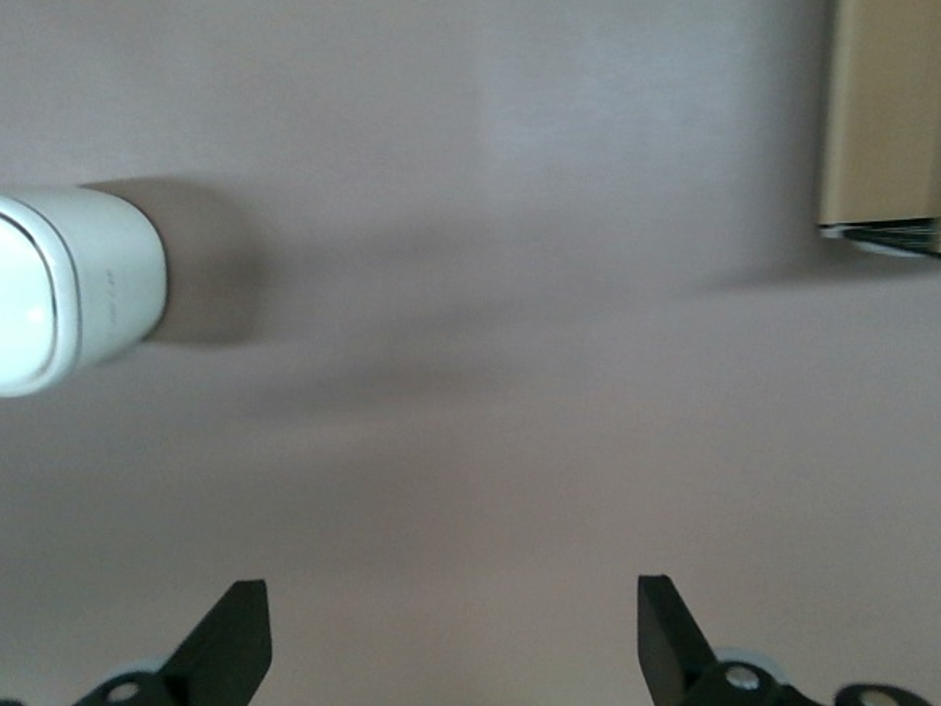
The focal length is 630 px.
To centre the box @ [912, 99] by trimming the frame, which side should I trim, left or right?
A) right
B) left
B
If the photo were rotated 180 degrees, which side would the box @ [912, 99] end up on, right or left?
A) right
B) left
B
